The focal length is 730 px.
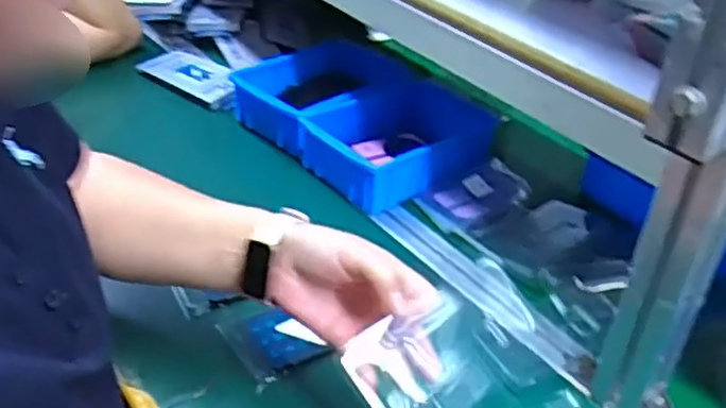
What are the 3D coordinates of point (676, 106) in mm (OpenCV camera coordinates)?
(173, -54, 404)

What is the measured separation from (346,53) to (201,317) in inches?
17.73

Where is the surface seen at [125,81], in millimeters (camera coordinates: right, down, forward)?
(-315, -163, 971)

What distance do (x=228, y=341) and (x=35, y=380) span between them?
0.211 meters

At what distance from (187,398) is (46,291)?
173mm

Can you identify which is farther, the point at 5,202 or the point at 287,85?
the point at 287,85

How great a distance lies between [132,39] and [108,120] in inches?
4.92

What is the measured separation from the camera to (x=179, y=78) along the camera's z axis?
0.944 metres

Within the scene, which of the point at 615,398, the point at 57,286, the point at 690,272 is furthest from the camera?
the point at 615,398

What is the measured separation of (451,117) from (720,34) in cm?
47.9

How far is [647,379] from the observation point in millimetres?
542

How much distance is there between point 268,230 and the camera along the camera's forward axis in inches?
20.15

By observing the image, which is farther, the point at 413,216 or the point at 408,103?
the point at 408,103

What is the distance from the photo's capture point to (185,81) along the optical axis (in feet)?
3.080

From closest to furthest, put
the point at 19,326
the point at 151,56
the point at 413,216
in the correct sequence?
the point at 19,326
the point at 413,216
the point at 151,56

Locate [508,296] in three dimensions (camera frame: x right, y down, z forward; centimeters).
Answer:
(13.1, 8.3, 65.7)

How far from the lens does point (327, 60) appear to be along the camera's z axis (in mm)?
946

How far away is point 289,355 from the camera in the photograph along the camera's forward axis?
1.950ft

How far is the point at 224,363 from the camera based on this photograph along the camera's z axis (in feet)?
1.929

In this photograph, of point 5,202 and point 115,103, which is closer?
point 5,202

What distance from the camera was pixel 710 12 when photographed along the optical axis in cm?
37.8

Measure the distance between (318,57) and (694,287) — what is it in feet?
1.918

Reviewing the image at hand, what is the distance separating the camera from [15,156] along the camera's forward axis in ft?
1.433
